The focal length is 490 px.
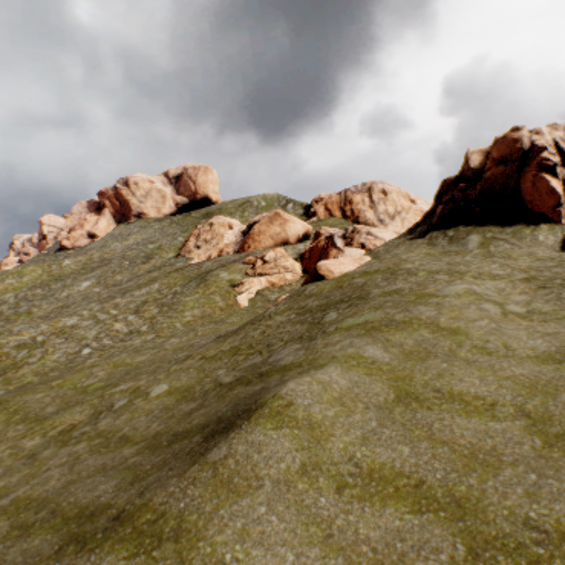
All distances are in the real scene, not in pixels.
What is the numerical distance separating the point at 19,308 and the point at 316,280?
172 ft

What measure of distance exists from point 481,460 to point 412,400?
240 cm

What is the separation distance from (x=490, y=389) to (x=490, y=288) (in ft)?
25.9

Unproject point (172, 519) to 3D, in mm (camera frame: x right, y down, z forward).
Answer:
(-1761, 3803, 7882)

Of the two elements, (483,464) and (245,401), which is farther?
(245,401)

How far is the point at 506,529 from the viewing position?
6.69 metres

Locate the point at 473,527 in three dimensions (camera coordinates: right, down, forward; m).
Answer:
(2.66, 3.41, 6.84)

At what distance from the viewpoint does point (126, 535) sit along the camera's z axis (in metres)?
7.87

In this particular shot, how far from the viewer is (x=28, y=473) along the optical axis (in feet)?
49.0

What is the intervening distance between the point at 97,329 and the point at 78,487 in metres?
32.1

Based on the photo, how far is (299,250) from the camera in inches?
2288

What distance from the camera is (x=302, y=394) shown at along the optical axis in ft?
35.1

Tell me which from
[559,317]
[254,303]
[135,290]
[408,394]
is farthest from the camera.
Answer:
[135,290]

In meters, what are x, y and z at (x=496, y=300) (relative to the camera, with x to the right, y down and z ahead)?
(7.12, 0.62, 16.24)

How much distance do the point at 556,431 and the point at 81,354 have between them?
113 feet

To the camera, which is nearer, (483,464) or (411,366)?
(483,464)

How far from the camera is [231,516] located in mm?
7664

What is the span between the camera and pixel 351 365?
1227 centimetres

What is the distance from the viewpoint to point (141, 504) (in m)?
8.70

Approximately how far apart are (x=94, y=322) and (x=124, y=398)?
2699 cm

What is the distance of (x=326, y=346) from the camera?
15010mm

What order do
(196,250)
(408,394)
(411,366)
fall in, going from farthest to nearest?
(196,250), (411,366), (408,394)

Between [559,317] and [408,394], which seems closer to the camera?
[408,394]
